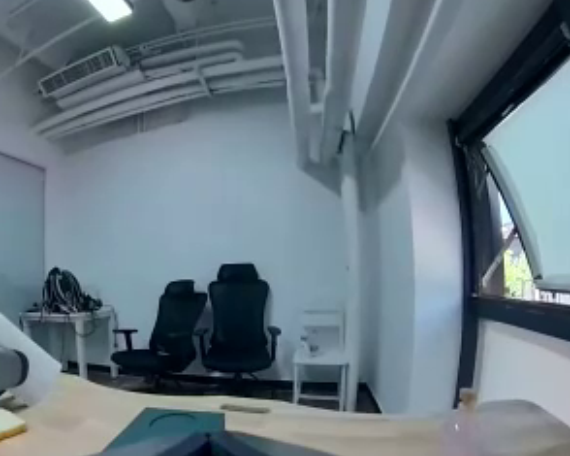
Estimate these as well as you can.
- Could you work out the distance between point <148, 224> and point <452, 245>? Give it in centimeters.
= 250
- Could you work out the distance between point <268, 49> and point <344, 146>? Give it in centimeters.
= 126
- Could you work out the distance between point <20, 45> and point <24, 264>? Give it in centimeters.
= 228
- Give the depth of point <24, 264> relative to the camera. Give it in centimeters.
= 222
